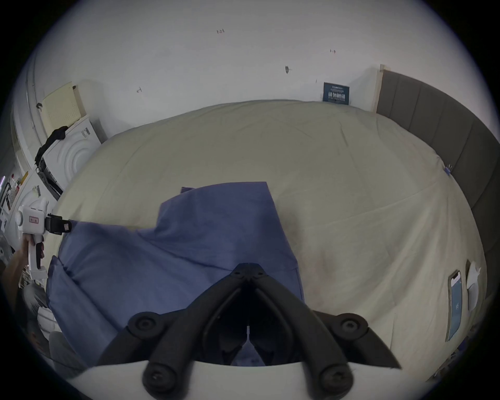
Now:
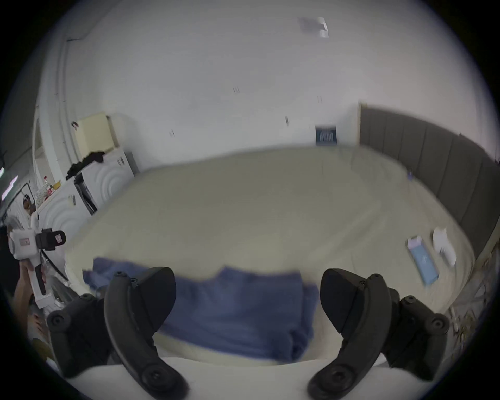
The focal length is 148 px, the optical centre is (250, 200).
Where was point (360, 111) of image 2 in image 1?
[381, 75]
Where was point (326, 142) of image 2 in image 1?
[336, 101]
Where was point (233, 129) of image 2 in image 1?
[213, 78]
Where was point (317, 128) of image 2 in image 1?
[326, 85]
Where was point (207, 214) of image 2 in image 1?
[139, 211]
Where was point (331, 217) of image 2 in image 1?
[372, 241]
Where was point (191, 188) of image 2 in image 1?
[138, 159]
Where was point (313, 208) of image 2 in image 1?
[339, 214]
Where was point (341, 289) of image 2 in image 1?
on the gripper
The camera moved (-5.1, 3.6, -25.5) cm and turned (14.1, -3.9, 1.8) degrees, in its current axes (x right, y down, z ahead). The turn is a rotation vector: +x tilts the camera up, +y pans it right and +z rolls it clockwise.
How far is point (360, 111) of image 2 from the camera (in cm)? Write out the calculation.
In image 1: (381, 75)
Lens distortion: too large to triangulate
Depth by eye ≈ 78.0 cm
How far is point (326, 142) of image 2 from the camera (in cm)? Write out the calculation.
In image 1: (336, 101)
Lens distortion: too large to triangulate
Depth by eye ≈ 103.7 cm
